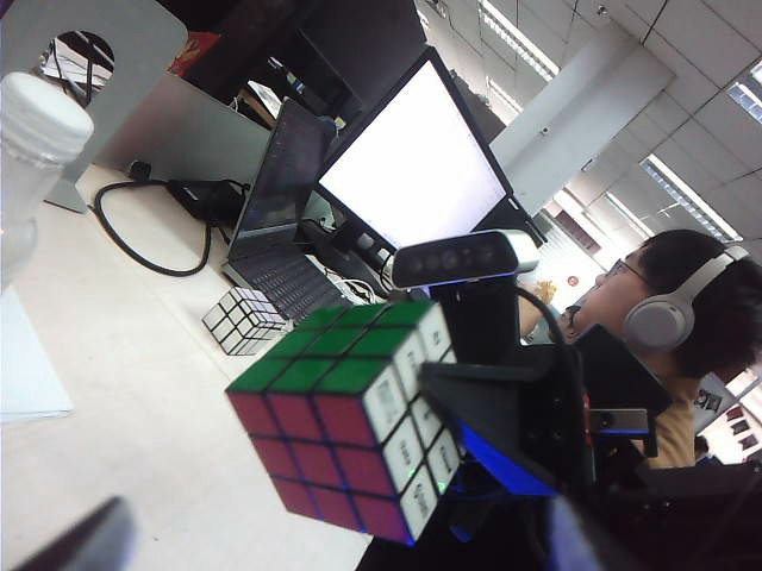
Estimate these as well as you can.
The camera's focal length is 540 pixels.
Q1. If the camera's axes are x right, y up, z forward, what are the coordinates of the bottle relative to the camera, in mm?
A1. (-152, 69, 238)

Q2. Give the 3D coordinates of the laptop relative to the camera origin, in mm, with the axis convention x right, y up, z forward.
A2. (-207, 41, 891)

